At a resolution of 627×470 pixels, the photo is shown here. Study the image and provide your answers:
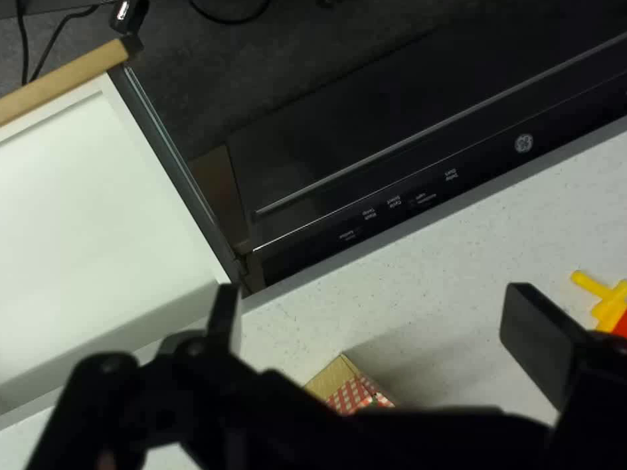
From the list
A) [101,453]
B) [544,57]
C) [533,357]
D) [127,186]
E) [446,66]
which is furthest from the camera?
[446,66]

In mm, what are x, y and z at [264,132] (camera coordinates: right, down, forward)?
(-104, -217, 1025)

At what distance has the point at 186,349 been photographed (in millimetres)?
112

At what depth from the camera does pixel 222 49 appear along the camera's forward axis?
1.150 m

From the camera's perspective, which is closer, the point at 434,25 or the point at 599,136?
the point at 599,136

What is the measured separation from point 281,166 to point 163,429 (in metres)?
0.665

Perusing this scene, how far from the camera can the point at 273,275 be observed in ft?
1.739

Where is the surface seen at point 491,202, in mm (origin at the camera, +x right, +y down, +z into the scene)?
(167, -31, 476)

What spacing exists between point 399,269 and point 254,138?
61.8cm

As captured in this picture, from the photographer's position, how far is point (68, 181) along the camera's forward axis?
52.5cm

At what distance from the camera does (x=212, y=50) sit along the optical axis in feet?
3.763

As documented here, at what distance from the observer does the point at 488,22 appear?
1.020 metres

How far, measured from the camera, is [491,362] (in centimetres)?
55.8

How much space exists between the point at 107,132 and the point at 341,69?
2.737 feet

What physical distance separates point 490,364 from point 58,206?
1.700 ft

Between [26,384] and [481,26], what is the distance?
103.4 cm

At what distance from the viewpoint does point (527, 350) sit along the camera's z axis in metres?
0.148

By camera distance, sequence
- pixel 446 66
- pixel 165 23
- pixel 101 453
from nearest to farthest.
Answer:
pixel 101 453 < pixel 446 66 < pixel 165 23

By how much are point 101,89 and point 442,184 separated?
1.159ft

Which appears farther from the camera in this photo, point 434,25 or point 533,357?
point 434,25

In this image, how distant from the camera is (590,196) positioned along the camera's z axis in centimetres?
48.9

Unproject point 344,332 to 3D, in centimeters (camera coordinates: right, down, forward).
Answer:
(3.1, 10.2, 50.9)

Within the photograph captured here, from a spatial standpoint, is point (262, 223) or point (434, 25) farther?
point (434, 25)
